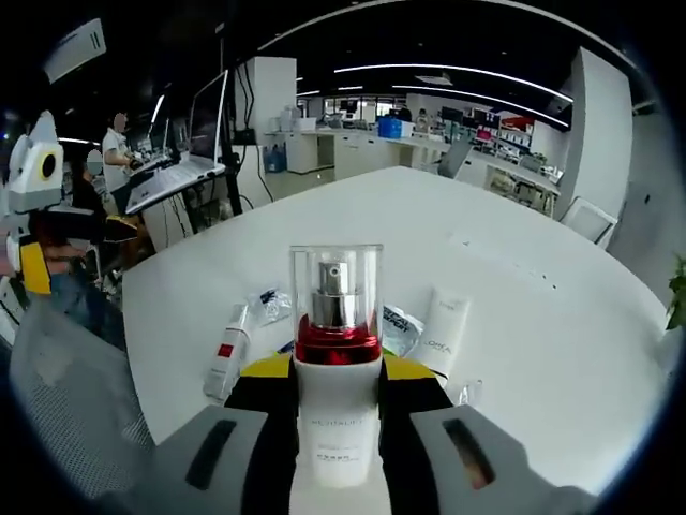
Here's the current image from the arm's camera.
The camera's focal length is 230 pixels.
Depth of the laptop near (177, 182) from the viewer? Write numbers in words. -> forty centimetres
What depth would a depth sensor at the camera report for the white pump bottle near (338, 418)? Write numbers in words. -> eight centimetres
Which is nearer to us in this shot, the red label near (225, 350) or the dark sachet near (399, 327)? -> the red label
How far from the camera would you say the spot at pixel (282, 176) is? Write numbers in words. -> three hundred forty-eight centimetres
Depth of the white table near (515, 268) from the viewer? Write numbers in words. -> thirty-five centimetres
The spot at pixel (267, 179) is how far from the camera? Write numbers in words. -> three hundred thirty centimetres
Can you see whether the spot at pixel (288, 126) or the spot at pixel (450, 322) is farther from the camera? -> the spot at pixel (288, 126)
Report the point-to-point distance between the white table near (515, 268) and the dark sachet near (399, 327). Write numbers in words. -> thirty centimetres
